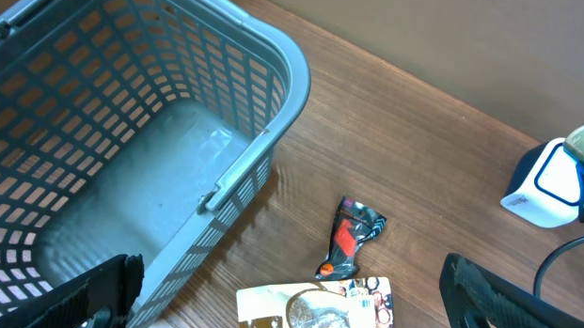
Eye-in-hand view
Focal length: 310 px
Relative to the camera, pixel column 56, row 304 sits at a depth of 6.5 cm.
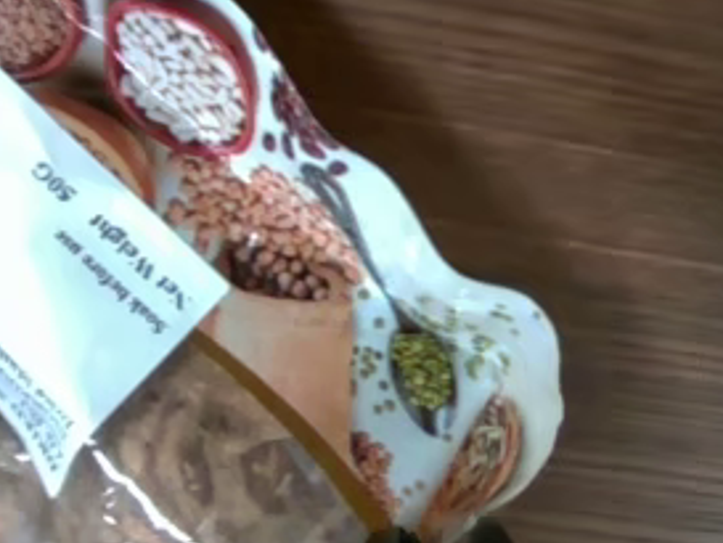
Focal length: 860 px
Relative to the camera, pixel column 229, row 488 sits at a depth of 11.6 cm.
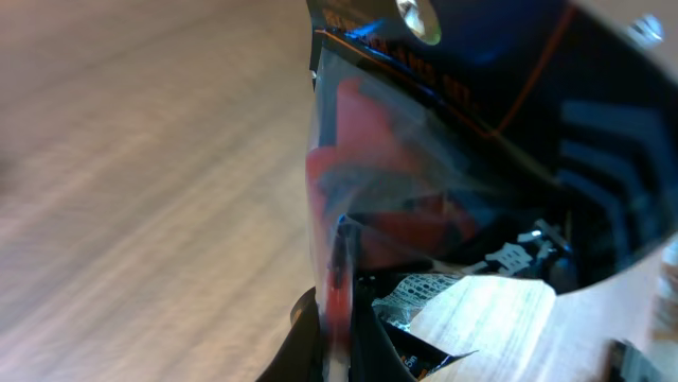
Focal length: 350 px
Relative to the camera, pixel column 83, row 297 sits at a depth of 25.9 cm.
